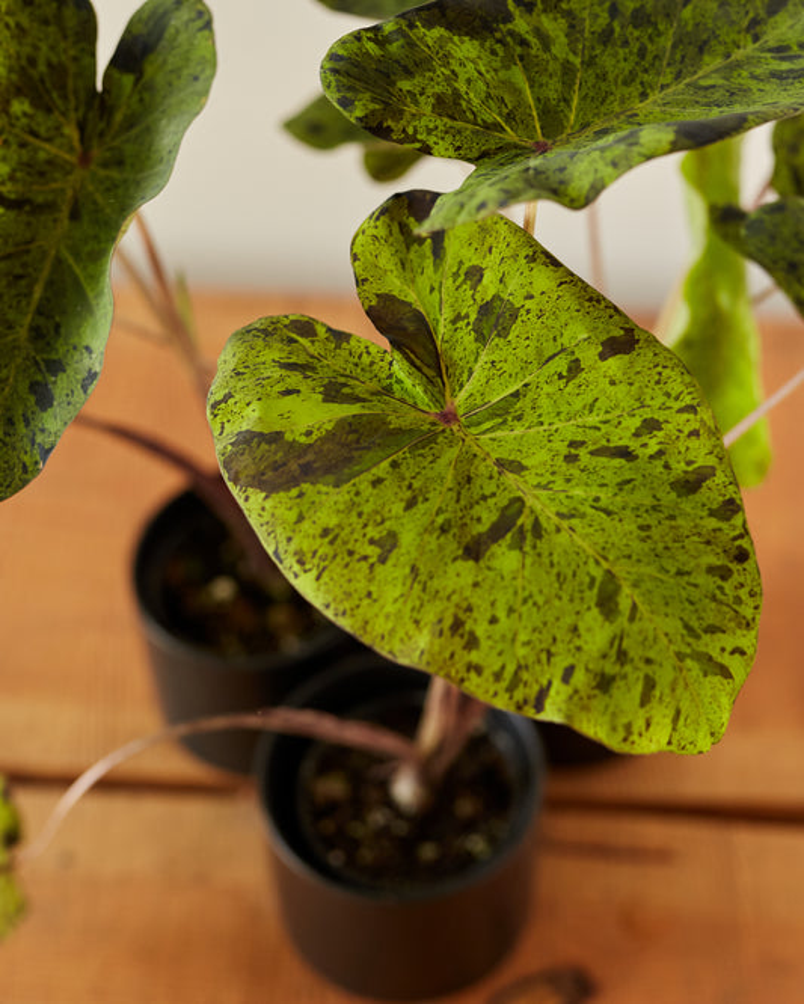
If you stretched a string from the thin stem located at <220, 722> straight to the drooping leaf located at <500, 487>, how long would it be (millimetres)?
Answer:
158 millimeters
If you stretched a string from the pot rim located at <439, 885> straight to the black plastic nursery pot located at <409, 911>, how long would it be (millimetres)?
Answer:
15 millimeters
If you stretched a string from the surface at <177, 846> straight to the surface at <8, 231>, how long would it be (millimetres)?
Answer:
295 millimeters
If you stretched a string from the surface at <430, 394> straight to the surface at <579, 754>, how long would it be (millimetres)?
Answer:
278 millimeters
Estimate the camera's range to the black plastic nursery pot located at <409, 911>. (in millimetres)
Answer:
607 millimeters
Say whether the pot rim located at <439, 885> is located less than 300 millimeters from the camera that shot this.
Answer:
No
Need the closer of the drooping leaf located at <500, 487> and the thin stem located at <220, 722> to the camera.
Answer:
The drooping leaf
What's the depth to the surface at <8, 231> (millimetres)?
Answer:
531 millimeters
